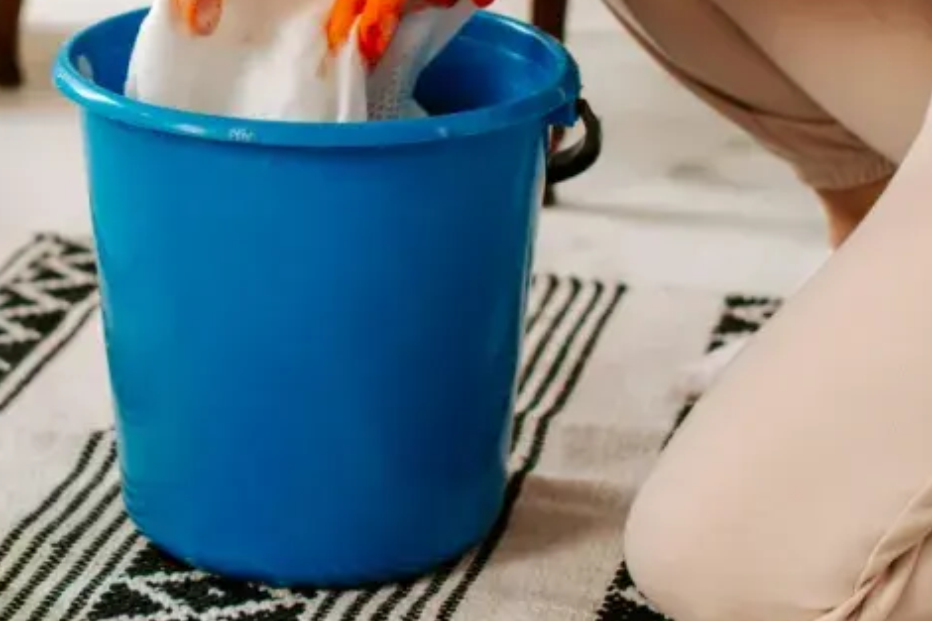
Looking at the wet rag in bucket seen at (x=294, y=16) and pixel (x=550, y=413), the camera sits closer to the wet rag in bucket seen at (x=294, y=16).
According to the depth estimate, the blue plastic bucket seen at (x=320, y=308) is 1.82 metres from the camera.
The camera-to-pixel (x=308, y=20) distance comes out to 1.83 metres.
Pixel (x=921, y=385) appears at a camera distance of 1.79 metres.
